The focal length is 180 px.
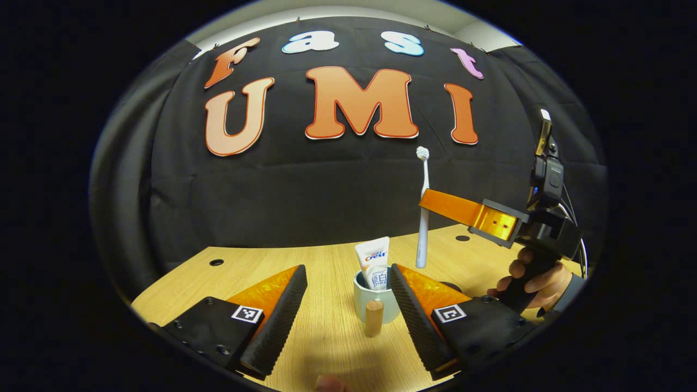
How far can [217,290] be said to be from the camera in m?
0.29

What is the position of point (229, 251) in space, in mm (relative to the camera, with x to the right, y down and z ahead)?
(-458, 229, 536)

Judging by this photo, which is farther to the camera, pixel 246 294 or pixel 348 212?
pixel 348 212

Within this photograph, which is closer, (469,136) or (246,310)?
(246,310)

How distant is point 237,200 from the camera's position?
21.11 inches

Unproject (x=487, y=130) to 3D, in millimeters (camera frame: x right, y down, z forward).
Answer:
(656, -368, 561)

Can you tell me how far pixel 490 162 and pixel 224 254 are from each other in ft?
3.99

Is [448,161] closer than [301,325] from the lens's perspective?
No

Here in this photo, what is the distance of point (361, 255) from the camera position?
0.716 ft

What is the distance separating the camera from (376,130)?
0.52m

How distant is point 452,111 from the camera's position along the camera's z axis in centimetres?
53.1

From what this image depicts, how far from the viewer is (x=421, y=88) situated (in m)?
0.51

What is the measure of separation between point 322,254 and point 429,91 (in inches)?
31.69

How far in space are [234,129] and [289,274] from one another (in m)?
0.61

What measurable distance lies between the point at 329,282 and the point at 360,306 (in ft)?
0.54

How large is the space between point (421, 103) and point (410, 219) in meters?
0.50

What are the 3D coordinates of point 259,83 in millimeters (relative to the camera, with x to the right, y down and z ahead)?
(-334, -503, 454)

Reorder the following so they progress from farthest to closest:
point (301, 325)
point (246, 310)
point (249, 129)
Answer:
point (249, 129)
point (301, 325)
point (246, 310)

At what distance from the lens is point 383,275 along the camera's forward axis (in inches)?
8.93

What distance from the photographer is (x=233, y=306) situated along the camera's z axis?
0.204 feet

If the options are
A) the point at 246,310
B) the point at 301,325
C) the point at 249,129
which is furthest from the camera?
the point at 249,129

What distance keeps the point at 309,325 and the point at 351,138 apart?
1.860 feet

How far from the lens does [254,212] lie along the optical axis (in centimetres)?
55.5
